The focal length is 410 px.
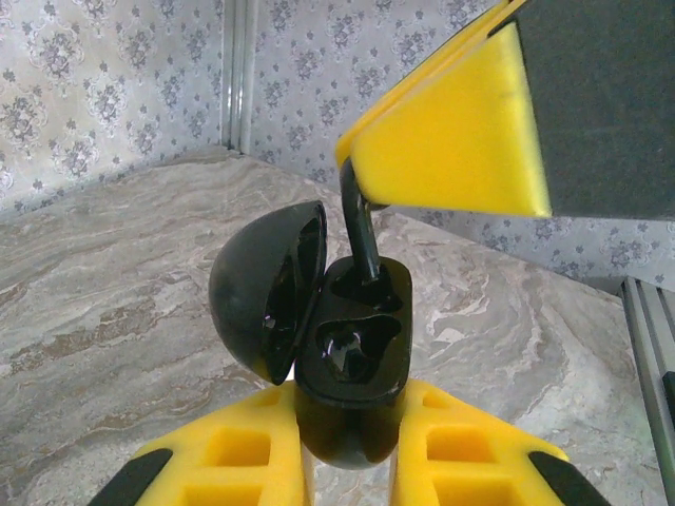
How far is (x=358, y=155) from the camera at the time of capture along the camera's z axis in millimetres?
69

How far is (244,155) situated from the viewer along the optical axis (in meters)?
0.735

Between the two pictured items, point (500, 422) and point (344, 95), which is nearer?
point (500, 422)

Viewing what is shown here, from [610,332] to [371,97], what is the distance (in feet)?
1.523

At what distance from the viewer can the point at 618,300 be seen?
570 millimetres

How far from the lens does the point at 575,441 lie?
1.196ft

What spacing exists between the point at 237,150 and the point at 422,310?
505mm

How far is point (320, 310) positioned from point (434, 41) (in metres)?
0.592

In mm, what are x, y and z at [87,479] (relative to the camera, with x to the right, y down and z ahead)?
(-163, 148, 268)

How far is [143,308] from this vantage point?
39.8cm

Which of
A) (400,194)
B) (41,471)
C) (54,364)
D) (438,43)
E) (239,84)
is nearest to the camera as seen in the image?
(400,194)

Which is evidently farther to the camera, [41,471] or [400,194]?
[41,471]

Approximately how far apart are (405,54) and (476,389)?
465 mm

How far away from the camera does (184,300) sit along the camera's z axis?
0.418 m

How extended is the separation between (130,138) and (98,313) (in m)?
0.324

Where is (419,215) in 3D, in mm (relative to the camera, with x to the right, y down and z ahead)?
(139, -63, 689)

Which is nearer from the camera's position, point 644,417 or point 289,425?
point 289,425

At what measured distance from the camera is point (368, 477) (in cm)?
30.3

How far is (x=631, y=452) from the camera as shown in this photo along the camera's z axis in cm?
36.6

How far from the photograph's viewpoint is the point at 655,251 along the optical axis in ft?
1.825

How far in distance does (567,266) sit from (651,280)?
10.5 centimetres

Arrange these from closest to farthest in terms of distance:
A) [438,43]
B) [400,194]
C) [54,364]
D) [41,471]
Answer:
[400,194]
[41,471]
[54,364]
[438,43]

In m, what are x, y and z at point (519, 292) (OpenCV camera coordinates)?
(0.241, 0.051, 0.540)
